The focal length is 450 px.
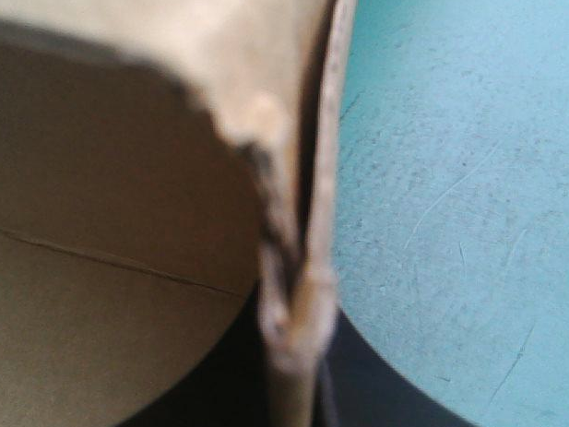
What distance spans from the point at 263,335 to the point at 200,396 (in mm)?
22

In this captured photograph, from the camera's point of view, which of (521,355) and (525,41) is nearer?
(521,355)

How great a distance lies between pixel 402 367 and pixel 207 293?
9.8 cm

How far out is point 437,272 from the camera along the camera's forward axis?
23.7 cm

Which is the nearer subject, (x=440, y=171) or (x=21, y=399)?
(x=21, y=399)

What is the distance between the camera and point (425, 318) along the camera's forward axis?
0.227 m

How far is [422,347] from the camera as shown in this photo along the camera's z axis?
22.0 centimetres

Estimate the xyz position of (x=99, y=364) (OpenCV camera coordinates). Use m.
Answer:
(-0.085, 0.069, 0.213)

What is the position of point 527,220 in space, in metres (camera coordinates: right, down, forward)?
(0.131, 0.004, 0.248)

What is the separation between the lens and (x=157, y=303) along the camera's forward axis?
0.220 metres

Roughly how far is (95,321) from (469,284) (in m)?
0.184

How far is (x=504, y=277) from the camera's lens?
0.770 feet

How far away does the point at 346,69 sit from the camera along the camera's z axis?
303mm

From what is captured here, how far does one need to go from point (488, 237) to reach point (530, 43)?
155 mm

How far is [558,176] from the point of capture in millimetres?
260

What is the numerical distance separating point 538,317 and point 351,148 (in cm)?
13.1

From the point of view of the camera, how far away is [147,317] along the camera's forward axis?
21.8 cm

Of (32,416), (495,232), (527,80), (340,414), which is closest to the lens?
(340,414)

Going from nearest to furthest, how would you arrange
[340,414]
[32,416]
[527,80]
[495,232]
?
[340,414] < [32,416] < [495,232] < [527,80]

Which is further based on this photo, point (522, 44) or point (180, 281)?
point (522, 44)

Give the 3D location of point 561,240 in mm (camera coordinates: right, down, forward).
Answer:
(145, 14, 243)

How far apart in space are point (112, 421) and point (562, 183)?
260mm

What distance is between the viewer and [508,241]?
243 millimetres
